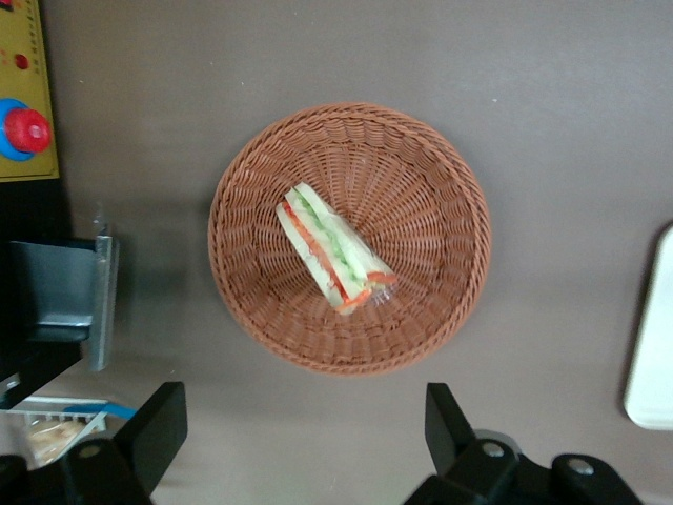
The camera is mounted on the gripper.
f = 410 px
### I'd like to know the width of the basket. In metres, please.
Approx. 0.291 m.

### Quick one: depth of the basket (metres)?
Approx. 0.438 m.

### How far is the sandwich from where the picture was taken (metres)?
Approx. 0.378 m.

